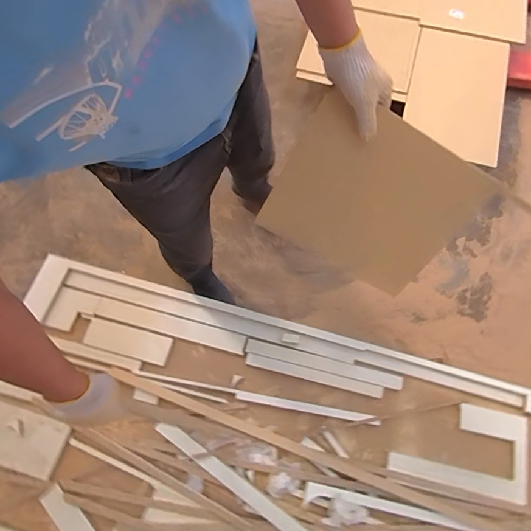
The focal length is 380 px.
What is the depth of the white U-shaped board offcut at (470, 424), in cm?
108.9
